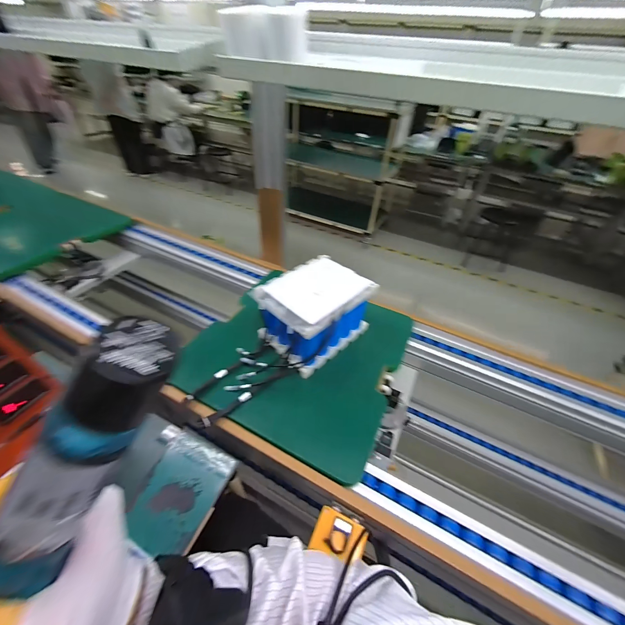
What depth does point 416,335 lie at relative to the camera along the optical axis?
2.732ft

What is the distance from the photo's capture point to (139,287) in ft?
4.333

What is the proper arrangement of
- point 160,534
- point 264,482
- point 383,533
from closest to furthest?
point 160,534
point 383,533
point 264,482

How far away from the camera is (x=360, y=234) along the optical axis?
274.4 centimetres

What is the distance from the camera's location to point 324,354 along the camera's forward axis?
2.196 feet

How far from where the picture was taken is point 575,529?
109.8 cm

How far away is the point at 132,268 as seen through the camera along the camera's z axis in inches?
49.94

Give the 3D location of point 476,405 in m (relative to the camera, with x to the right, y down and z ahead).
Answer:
(1.036, 0.585, 1.753)

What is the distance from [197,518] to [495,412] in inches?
70.76

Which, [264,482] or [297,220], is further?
[297,220]

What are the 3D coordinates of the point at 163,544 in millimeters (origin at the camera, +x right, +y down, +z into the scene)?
(-241, 376, 451)

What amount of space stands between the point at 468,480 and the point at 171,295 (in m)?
1.651

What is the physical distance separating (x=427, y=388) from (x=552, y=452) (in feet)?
2.215

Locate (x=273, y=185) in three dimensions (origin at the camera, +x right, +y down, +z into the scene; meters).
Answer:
(-0.114, -0.368, 0.802)

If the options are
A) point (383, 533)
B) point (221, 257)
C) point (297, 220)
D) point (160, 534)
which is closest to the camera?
point (160, 534)

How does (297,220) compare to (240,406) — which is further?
(297,220)

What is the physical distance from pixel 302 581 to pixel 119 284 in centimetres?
137.9

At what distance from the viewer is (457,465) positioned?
1316 mm

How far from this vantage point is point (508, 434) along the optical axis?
1.632 m

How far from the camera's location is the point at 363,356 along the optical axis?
70.7cm

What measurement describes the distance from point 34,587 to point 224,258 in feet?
3.149

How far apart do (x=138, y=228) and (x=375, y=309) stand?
3.431 ft

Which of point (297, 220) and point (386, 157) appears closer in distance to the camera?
point (386, 157)
